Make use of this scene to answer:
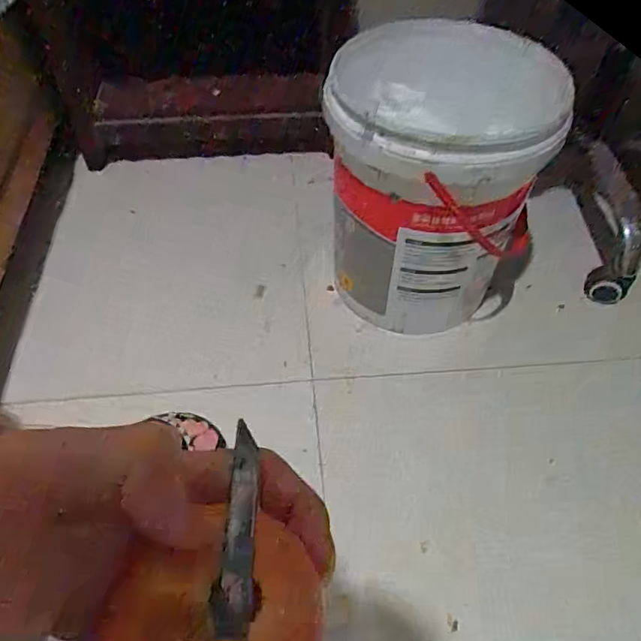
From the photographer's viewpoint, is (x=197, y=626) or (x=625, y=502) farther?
(x=625, y=502)

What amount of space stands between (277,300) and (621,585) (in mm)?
641

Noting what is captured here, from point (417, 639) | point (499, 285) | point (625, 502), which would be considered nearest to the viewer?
point (417, 639)

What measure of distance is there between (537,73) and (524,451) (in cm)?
54.2

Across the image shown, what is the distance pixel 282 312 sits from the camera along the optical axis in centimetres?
96.9

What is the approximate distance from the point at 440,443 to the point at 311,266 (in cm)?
34.2

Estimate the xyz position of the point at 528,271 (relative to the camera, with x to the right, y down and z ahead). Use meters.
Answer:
(0.355, -0.084, 0.915)

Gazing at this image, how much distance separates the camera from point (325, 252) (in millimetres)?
841

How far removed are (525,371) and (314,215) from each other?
0.397 m

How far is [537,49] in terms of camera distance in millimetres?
746

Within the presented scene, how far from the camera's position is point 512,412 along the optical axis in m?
0.771

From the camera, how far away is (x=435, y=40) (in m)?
0.702

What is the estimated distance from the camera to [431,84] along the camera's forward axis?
0.769 meters

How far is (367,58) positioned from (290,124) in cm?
13.9

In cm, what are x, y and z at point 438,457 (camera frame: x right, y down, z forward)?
(16.6, 19.2, 75.1)

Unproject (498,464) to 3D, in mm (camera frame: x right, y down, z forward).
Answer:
(244, 198, 734)

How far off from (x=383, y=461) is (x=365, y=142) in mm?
429

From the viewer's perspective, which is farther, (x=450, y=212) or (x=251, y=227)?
(x=251, y=227)

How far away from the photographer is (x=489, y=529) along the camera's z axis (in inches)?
27.15

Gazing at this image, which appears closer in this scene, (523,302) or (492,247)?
(492,247)

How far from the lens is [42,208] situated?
2.571 ft

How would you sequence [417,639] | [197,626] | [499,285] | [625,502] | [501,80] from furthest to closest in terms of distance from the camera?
[499,285], [501,80], [625,502], [417,639], [197,626]

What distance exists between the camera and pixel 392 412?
785 mm
